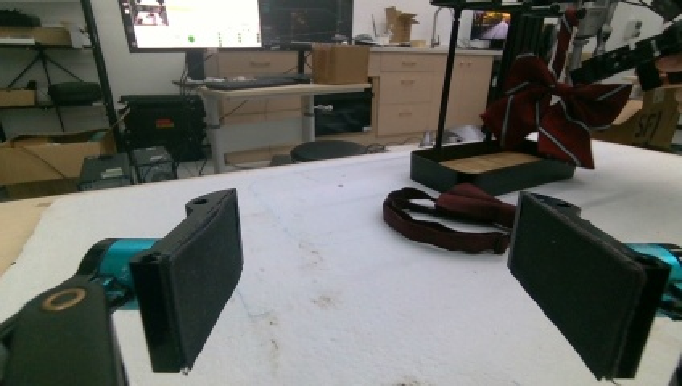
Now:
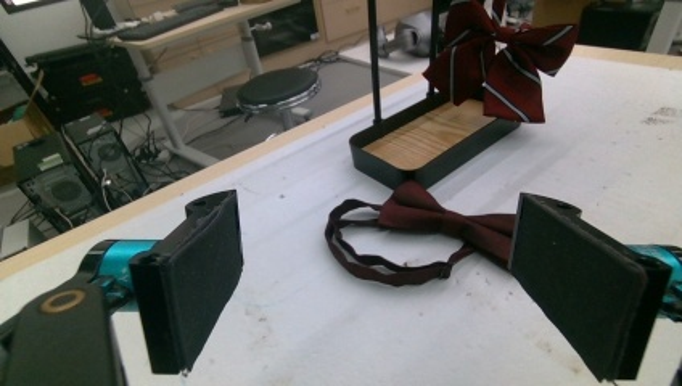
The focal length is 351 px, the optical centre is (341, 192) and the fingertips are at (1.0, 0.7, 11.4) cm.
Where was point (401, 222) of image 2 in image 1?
[458, 207]
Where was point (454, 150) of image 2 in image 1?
[510, 170]
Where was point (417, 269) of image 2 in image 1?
[474, 235]
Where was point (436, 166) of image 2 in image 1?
[492, 181]
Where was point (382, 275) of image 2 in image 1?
[437, 236]
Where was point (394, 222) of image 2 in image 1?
[451, 206]
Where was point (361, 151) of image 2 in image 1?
[421, 160]
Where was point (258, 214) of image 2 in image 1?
[317, 192]
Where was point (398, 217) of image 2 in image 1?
[455, 202]
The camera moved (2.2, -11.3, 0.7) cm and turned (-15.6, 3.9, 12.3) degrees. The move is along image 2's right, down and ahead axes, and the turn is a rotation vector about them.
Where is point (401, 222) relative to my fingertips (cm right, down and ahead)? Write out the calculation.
Same point in image 1: (458, 207)
Lens distortion: small
Corrected for the turn = (458, 207) rotated by (15.6, -3.9, -12.3) degrees = (426, 88)
Parallax in y = 88 - 222 = -134 px
Pixels from centre = 88 - 192 = -104 px
Depth = (focal length · move down - pixels from centre · move ahead) / parallax = (351 · (-11.3) - (-104) · 0.7) / (-134) = (-3966.3 - (-72.8)) / (-134) = -3893.5 / (-134) = 29.1 cm
Right of the camera = (x - centre x) · depth / focal length = (401 - 341) · 29.1 / 351 = 5.0 cm
Down from the camera = (y - centre y) · depth / focal length = (222 - 192) · 29.1 / 351 = 2.5 cm
Offset = (right, down, depth) - fingertips = (5.0, 2.5, 29.1) - (1.0, 0.7, 11.4) = (4.0, 1.8, 17.7) cm
Between the fingers? no
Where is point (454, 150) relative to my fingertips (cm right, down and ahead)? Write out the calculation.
Same point in image 1: (510, 170)
Lens distortion: small
Corrected for the turn = (510, 170) rotated by (15.6, -3.9, -12.3) degrees = (473, 37)
Parallax in y = 37 - 150 = -113 px
Pixels from centre = 37 - 192 = -155 px
Depth = (focal length · move down - pixels from centre · move ahead) / parallax = (351 · (-11.3) - (-155) · 0.7) / (-113) = (-3966.3 - (-108.5)) / (-113) = -3857.8 / (-113) = 34.1 cm
Right of the camera = (x - centre x) · depth / focal length = (454 - 341) · 34.1 / 351 = 11.0 cm
Down from the camera = (y - centre y) · depth / focal length = (150 - 192) · 34.1 / 351 = -4.1 cm
Offset = (right, down, depth) - fingertips = (11.0, -4.1, 34.1) - (1.0, 0.7, 11.4) = (10.0, -4.8, 22.7) cm
Between the fingers? no
